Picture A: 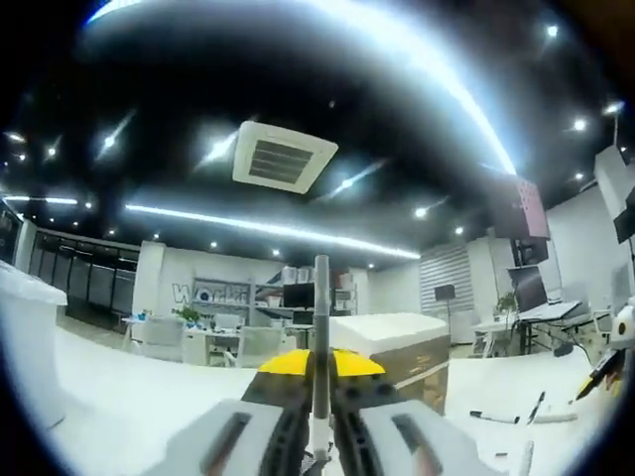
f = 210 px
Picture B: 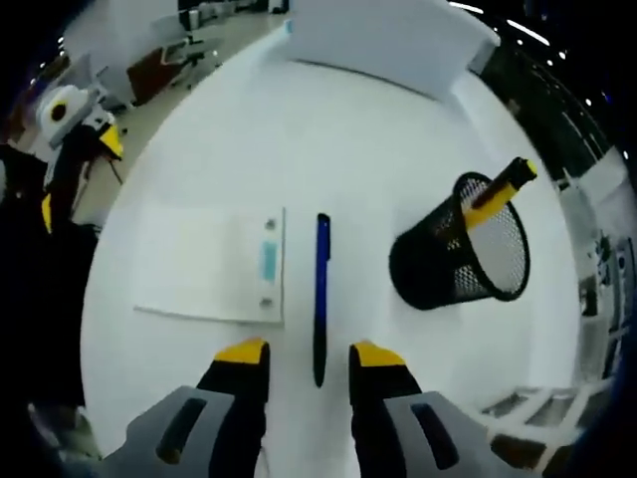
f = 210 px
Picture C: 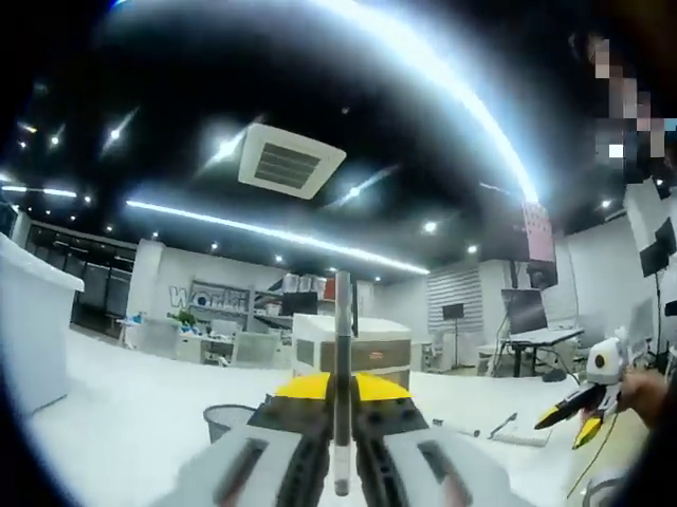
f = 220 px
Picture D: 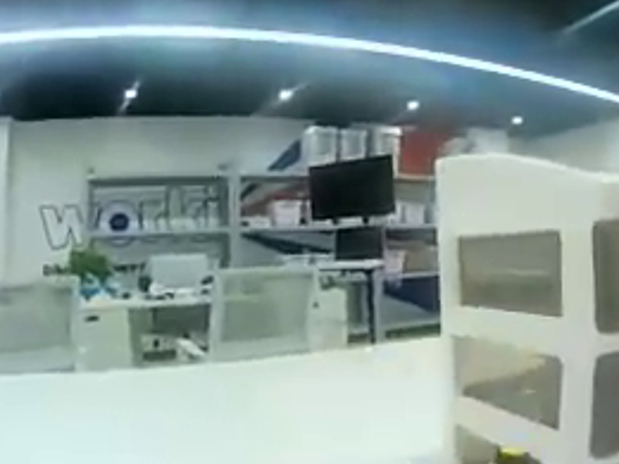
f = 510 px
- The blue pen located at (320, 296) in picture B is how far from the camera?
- That's 16 cm.
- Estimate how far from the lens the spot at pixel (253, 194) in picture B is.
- Close to 19 cm.
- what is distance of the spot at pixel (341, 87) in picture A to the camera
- 152 cm, roughly.
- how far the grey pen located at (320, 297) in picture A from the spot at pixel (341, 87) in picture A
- Best guess: 213 cm.
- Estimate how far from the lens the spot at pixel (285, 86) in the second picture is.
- The camera is 27 cm from the spot at pixel (285, 86) in the second picture.
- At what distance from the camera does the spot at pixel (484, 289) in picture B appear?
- Its depth is about 9 cm.
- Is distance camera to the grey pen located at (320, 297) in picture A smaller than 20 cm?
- yes
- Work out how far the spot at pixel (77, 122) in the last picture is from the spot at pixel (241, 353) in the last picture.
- roughly 403 cm
